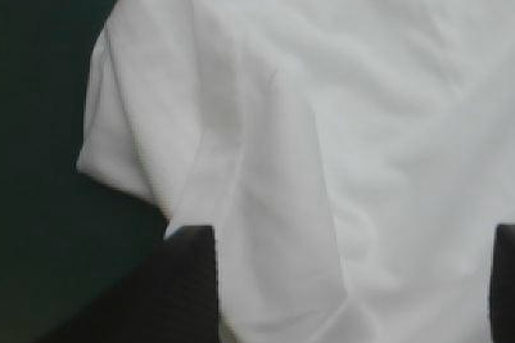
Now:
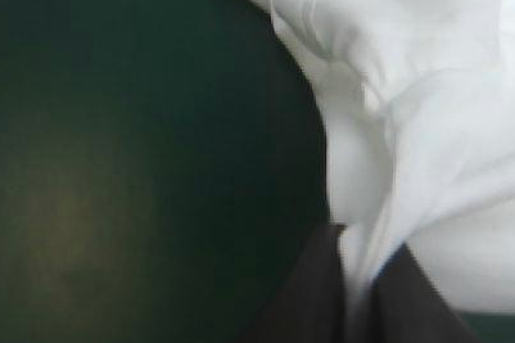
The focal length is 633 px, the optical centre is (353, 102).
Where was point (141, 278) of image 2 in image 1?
out of view
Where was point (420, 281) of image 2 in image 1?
on the gripper
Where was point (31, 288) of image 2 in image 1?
out of view
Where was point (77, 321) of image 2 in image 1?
out of view
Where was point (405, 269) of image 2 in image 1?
on the gripper
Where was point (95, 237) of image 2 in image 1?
out of view
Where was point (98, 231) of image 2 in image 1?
out of view
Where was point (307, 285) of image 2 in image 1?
on the gripper
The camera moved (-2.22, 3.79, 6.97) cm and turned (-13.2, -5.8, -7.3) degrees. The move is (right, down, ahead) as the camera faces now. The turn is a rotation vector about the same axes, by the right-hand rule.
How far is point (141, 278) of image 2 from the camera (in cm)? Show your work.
Match in image 1: out of view, so can't triangulate
Depth by eye ~ 23.0 cm
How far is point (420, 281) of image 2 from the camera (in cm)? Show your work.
Match in image 1: it moves with the camera, so can't triangulate
Depth by eye ~ 9.3 cm
